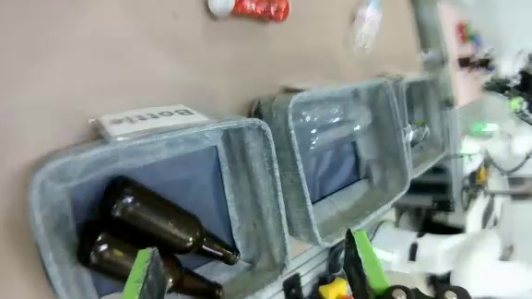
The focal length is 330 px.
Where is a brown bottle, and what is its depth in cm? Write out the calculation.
Location: (159, 221)
Endpoints: (159, 247), (181, 208)
Size in the image = sqrt((181 - 159)**2 + (247 - 208)**2) = 45 px
Physical size ~ 5.1 cm
Depth = focal length * physical size / size in the image = 330 * 5.1 / 45 = 37.4 cm
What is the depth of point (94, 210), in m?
0.356
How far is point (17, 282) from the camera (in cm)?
30.3
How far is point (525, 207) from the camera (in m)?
2.139
